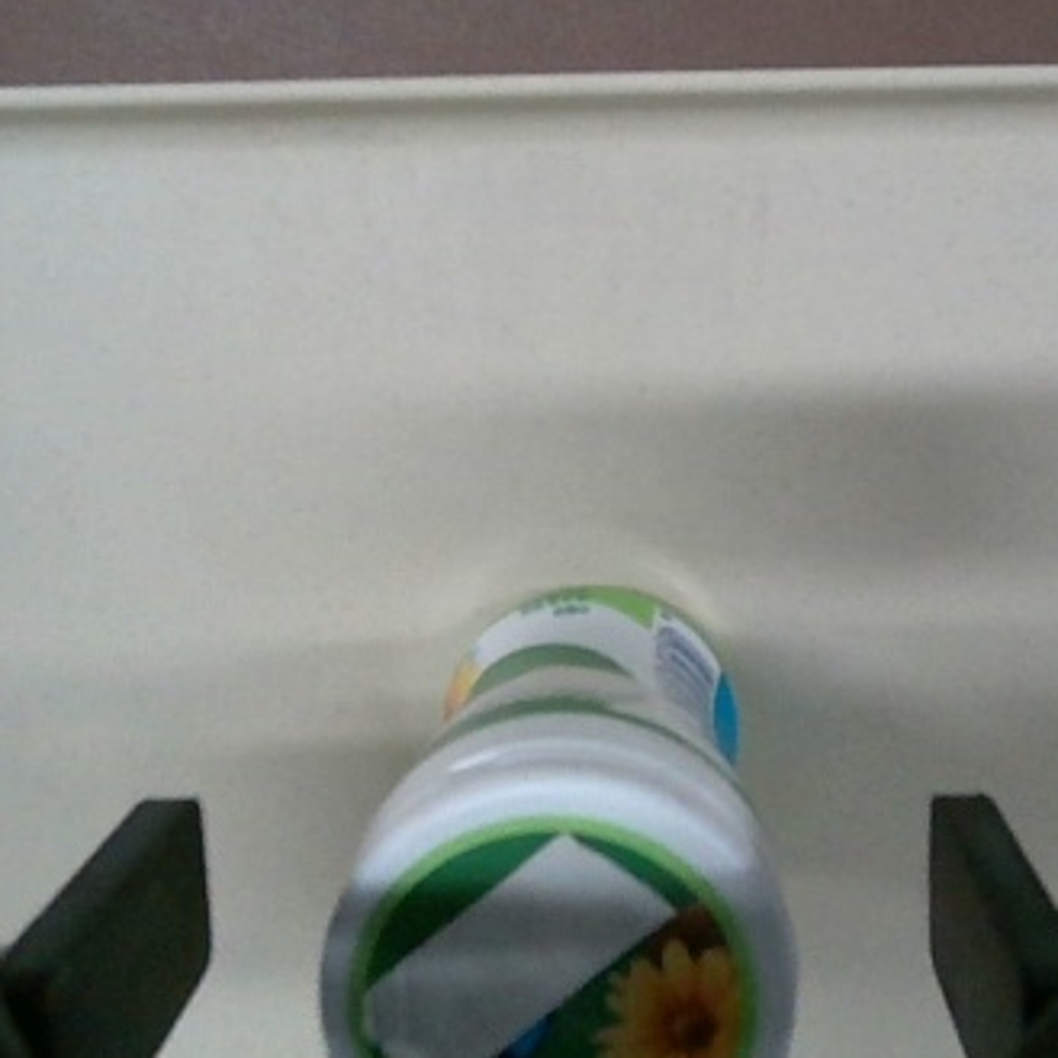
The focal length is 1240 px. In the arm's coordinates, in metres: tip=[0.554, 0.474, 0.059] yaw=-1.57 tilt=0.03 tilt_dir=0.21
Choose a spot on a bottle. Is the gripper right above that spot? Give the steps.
Bottle: pixel (561, 940)
Spot straight below the gripper: (573, 806)
Error right in the image ≈ 0.000 m
Error up in the image ≈ -0.007 m
Image right, in the arm's axes = (cos(yaw), sin(yaw)) = (cos(-1.57), sin(-1.57)) = (0.001, -1.000)
Image up, in the arm's axes = (-sin(yaw), cos(yaw)) = (1.000, 0.001)
Move = error right * image right + error up * image up = 0.000 * (0.001, -1.000) + (-0.007) * (1.000, 0.001) = (-0.007, 0.000) m
New position = tip + move = (0.554, 0.474) + (-0.007, 0.000) = (0.547, 0.474) m
Distance to move = sqrt((-0.007)^2 + 0.000^2) = 0.007 m
Lined up (within 0.02 m)? 0.007 < 0.02, so yes
